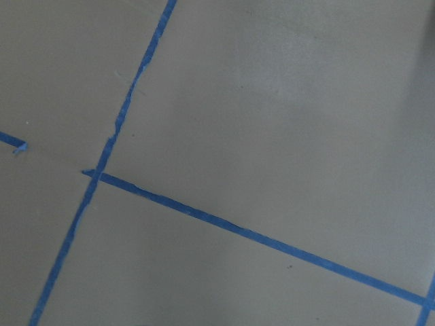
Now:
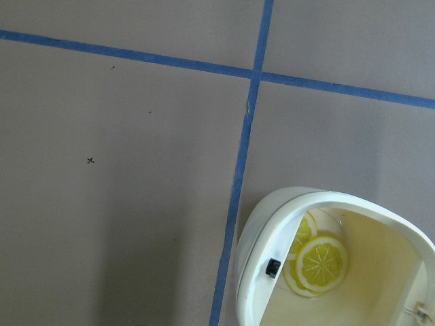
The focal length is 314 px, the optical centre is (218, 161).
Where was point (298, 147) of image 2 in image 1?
out of view
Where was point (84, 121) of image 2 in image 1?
[253, 316]
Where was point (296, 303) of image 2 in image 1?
out of view
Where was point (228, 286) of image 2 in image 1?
out of view
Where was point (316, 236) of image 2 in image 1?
out of view
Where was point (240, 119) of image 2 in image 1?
out of view
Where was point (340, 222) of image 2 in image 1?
out of view
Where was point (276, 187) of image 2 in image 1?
out of view
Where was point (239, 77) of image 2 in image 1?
[414, 303]
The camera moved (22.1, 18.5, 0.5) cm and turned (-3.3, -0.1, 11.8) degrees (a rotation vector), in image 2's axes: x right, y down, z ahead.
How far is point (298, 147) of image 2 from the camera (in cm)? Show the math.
In image 1: out of view, so can't triangulate
Depth ≈ 35.0 cm
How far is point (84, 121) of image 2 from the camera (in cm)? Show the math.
In image 1: (253, 316)
Lens distortion: small
Without the rotation = (253, 316) rotated by (3.3, 0.1, -11.8) degrees = (281, 284)
Parallax in x = 281 − 84 = 197 px
Pixels from centre = 281 − 218 = 63 px
Depth = (focal length × move right − pixels from centre × move ahead) ÷ parallax = (314 × 22.1 − 63 × 0.5) ÷ 197 = (6939.4 − 31.5) ÷ 197 = 6907.9 ÷ 197 = 35.1 cm
